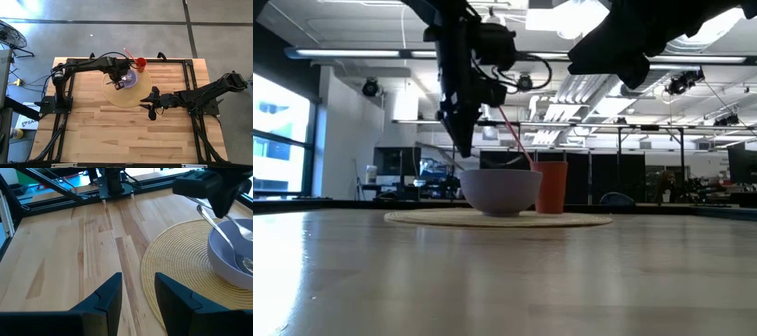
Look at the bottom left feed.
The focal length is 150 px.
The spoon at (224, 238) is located 10in from the end effector's fingertips.
